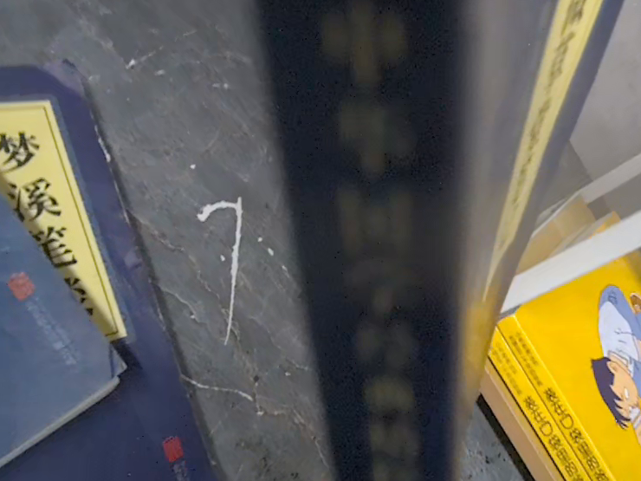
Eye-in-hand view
(1) Say how much deeper the point at (241, 52) sits than the point at (141, 269). [cm] No need to be exact.
Solution: 10 cm
(2) Say how much deeper the point at (563, 477) sits than the point at (151, 321). [cm] No need to be exact.
Solution: 5 cm
(3) Say how much deeper the point at (257, 198) sits than the point at (190, 354). [cm] No need to be exact.
Solution: 5 cm
(4) The point at (151, 321) to the point at (563, 477), how far, in cm? No need to be exact.
Solution: 21 cm
